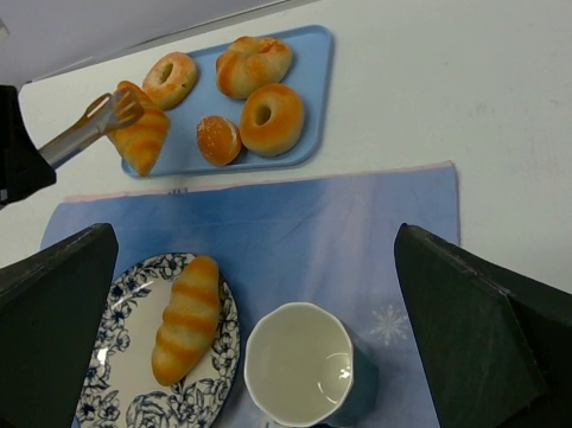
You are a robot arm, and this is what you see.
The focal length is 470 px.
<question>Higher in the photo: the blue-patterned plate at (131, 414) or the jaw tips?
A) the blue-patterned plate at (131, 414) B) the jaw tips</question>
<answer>B</answer>
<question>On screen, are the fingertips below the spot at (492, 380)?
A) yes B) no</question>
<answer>B</answer>
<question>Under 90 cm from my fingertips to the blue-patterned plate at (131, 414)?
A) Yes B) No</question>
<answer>A</answer>
